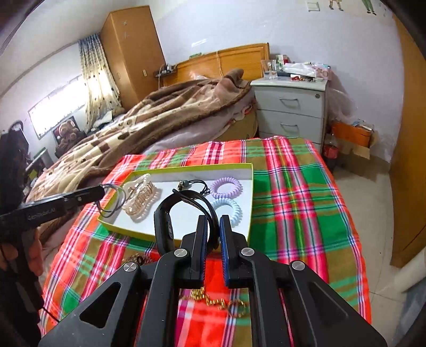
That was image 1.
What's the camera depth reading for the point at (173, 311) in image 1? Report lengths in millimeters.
approx. 40 millimetres
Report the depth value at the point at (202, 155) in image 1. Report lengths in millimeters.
approx. 380 millimetres
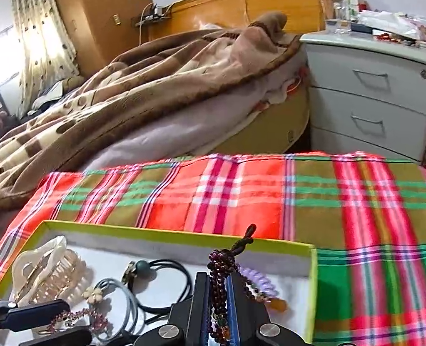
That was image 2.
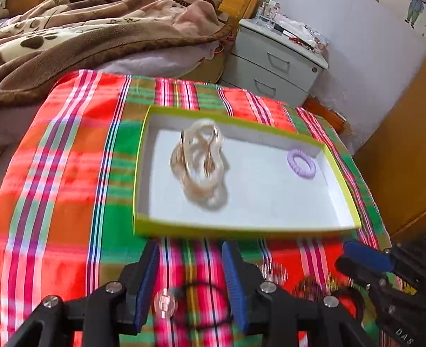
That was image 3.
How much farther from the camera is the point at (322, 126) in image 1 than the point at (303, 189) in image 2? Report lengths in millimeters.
424 millimetres
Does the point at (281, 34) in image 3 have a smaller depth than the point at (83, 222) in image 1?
no
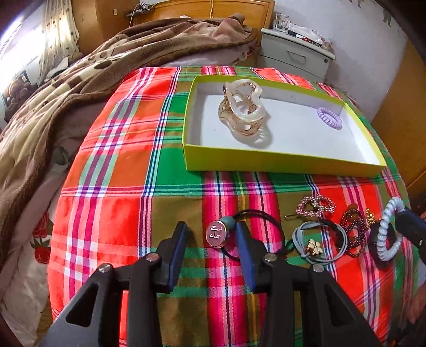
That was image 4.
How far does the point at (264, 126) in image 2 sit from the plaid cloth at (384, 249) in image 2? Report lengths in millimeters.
approx. 581 millimetres
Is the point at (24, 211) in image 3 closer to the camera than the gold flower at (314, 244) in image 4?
no
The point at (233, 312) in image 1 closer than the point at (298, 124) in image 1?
yes
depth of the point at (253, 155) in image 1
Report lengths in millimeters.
approx. 344 millimetres
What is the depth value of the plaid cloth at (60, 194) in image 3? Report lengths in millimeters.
approx. 169 millimetres
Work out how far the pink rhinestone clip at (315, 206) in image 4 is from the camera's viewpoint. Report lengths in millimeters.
approx. 128 millimetres
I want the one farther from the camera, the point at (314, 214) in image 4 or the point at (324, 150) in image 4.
the point at (324, 150) in image 4
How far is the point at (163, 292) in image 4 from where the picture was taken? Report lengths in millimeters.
approx. 64 millimetres
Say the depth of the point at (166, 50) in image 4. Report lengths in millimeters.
approx. 375 millimetres
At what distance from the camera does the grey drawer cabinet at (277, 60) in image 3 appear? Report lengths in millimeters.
approx. 794 millimetres
